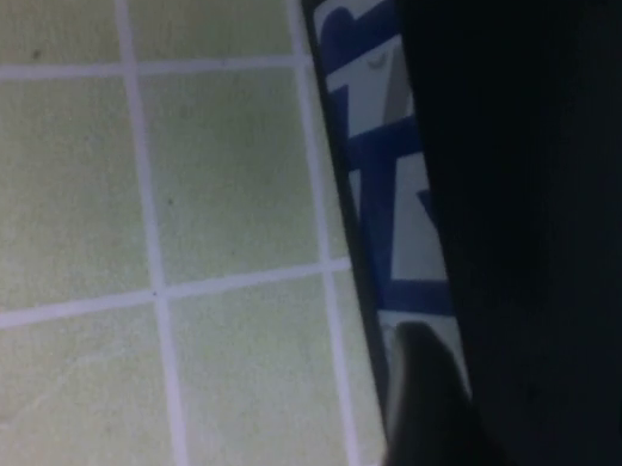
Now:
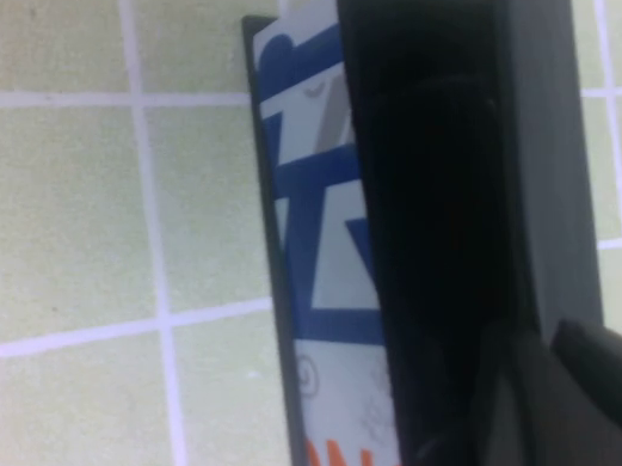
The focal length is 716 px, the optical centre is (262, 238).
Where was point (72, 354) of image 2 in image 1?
[249, 293]
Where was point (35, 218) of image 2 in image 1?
[215, 171]
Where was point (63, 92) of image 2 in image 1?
[237, 57]
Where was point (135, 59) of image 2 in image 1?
[297, 24]
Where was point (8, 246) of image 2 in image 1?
[194, 196]
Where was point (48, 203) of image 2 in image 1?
[226, 158]
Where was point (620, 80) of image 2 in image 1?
out of view
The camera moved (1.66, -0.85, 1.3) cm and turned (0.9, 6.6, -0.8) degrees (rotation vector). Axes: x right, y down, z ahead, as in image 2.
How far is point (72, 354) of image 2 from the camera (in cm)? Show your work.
Same point in image 1: (249, 293)
Lens distortion: small
Without the rotation = (249, 293) rotated by (-0.9, -6.6, 0.8) degrees = (165, 304)
Shift in x = 165 - 72 = 93 px
Pixels from centre = 165 - 262 = -97 px
Depth = (focal length * move right - pixels from centre * move ahead) / shift = (716 * 1.66 - (-97) * 1.3) / 93 = (1188.56 - (-126.1)) / 93 = 1314.66 / 93 = 14.1 cm
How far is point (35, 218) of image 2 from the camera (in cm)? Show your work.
Same point in image 1: (215, 171)
Lens distortion: small
Without the rotation = (215, 171) rotated by (-0.9, -6.6, 0.8) degrees = (132, 180)
Shift in x = 132 - 35 = 97 px
Pixels from centre = 132 - 262 = -130 px
Depth = (focal length * move right - pixels from centre * move ahead) / shift = (716 * 1.66 - (-130) * 1.3) / 97 = (1188.56 - (-169)) / 97 = 1357.56 / 97 = 14.0 cm
